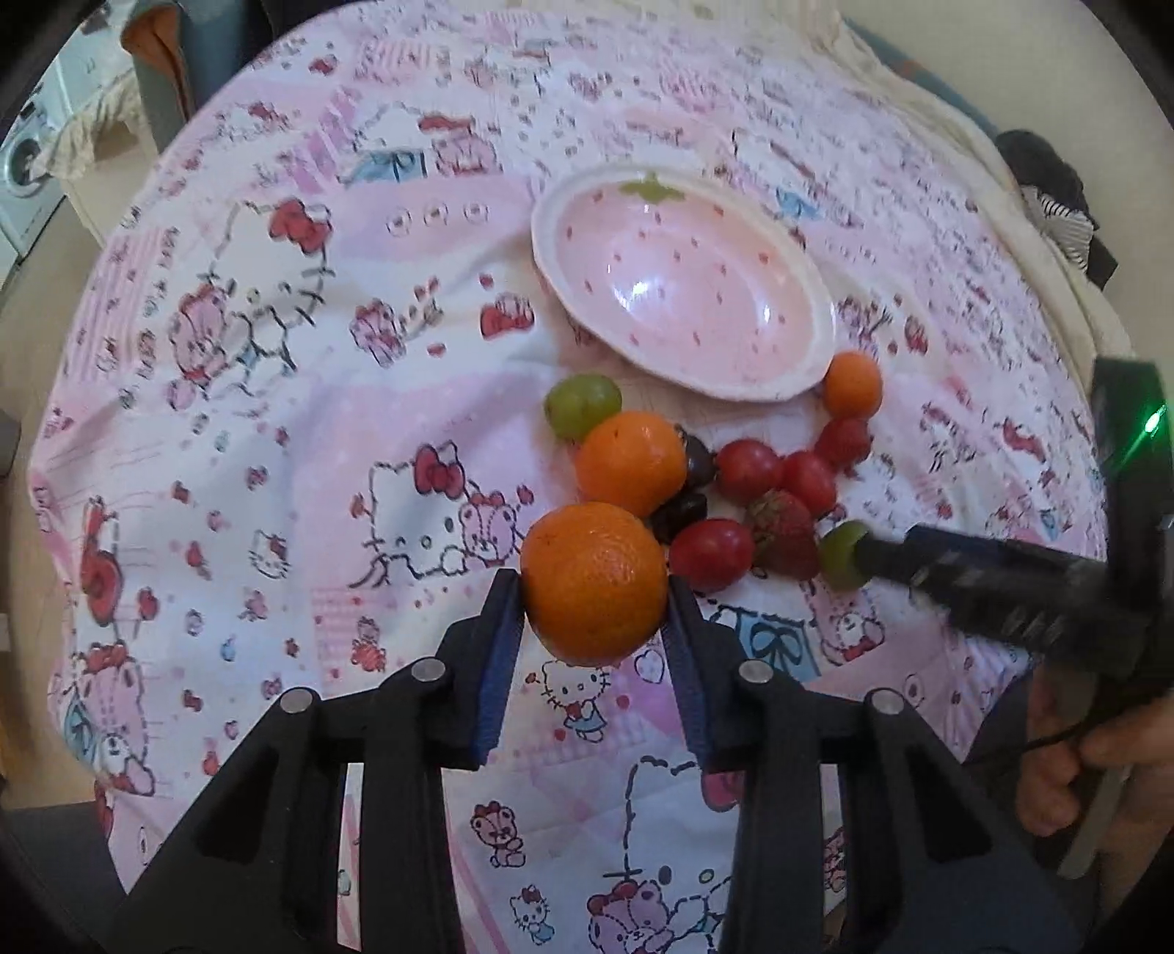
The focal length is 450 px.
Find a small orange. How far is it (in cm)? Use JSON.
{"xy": [593, 564], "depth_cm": 9.9}
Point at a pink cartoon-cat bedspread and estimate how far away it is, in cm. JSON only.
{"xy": [295, 452], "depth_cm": 15.1}
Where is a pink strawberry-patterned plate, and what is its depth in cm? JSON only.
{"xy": [662, 263], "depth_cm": 26.3}
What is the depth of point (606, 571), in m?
0.10
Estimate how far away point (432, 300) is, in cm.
20.9
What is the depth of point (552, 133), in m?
0.27
